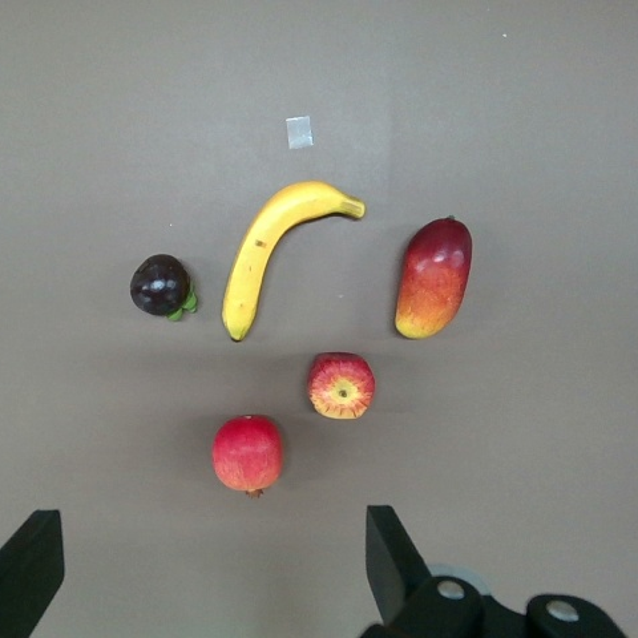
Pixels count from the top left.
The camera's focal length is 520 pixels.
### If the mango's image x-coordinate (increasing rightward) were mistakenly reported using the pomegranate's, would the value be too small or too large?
Too small

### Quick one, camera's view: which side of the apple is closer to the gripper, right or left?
Left

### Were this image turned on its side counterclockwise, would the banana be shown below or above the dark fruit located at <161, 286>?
Above

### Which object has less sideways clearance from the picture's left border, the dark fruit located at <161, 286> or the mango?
The dark fruit

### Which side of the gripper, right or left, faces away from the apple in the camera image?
Left

